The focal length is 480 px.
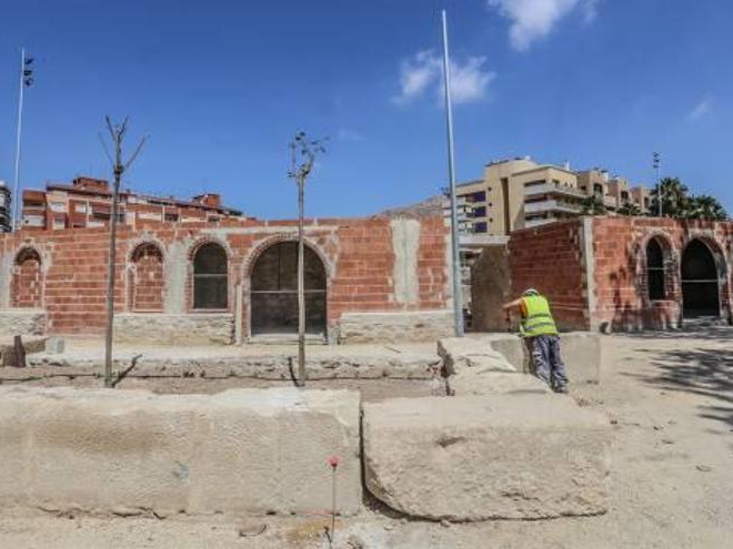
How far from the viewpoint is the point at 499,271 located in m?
17.2

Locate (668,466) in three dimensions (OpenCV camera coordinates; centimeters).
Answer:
(251, 161, 419)

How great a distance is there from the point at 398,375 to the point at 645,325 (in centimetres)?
997

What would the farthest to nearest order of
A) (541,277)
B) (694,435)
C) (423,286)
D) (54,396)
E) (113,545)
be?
(541,277) > (423,286) > (694,435) > (54,396) > (113,545)

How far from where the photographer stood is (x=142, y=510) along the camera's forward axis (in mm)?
2892

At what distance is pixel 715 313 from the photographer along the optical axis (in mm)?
19251

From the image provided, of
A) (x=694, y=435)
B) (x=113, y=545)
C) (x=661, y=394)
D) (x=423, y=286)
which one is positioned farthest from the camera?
(x=423, y=286)

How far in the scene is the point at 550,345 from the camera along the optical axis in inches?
269

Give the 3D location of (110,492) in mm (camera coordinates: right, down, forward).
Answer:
(-1574, 1343, 2884)

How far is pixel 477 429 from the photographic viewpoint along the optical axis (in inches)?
113

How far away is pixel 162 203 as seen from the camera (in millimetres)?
63979

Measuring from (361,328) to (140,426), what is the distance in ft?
28.7

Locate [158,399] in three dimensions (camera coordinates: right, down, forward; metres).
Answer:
(-1.36, 0.82, 3.09)

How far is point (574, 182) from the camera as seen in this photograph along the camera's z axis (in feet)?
211

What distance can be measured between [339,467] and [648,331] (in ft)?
45.7

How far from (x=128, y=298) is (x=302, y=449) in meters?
11.1

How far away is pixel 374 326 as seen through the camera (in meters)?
11.5

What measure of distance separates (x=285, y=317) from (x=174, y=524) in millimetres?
14335

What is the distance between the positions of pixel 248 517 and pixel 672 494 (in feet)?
9.84

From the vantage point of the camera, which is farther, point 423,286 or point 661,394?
point 423,286

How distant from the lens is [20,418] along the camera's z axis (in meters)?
2.92

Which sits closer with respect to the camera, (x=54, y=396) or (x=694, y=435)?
(x=54, y=396)

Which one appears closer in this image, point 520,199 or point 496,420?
point 496,420
